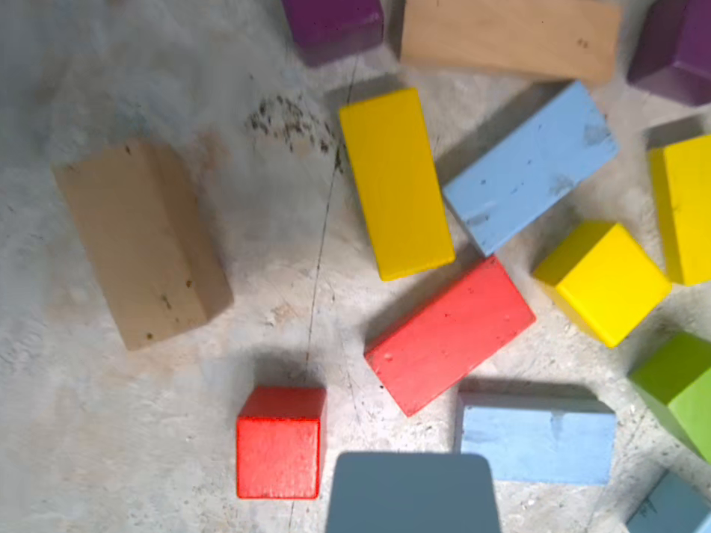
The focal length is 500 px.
1. To shift a digital zoom from framing the red cube at (x=281, y=416) to framing the matte light-blue painted cube at (x=560, y=146), which horizontal direction must the view pan in the image, right or left?
(A) left
(B) right
(B)
2. If the red cube at (x=281, y=416) and the matte light-blue painted cube at (x=560, y=146) swapped places, which one would move rightward in the picture, the matte light-blue painted cube at (x=560, y=146) or the red cube at (x=281, y=416)?
(A) the matte light-blue painted cube
(B) the red cube
(B)
3. Printing this photo line by line beginning at the top, would the matte light-blue painted cube at (x=560, y=146) start printing earlier than the red cube at (x=281, y=416)?
(A) yes
(B) no
(A)
